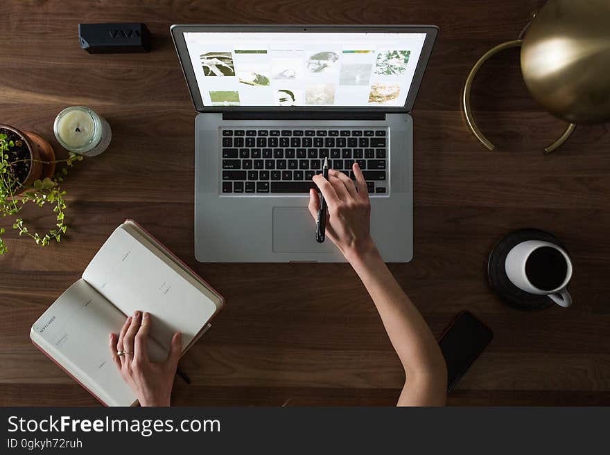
- Give your best guess for how wide the smartphone is. Measure in millimeters.
= 71
- Edge to edge, how wide is the black pen? Measure in millimeters.
= 11
- For my lab report, what is the width of the open notebook? Measure in millimeters.
= 255
